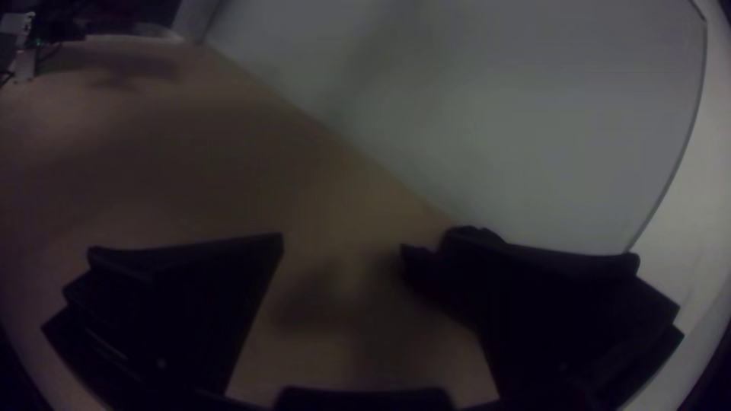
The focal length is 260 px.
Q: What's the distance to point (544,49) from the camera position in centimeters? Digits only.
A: 47.7
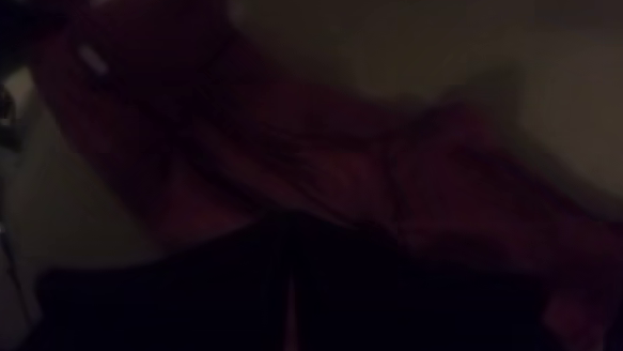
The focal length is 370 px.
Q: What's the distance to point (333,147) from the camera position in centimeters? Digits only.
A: 22.7
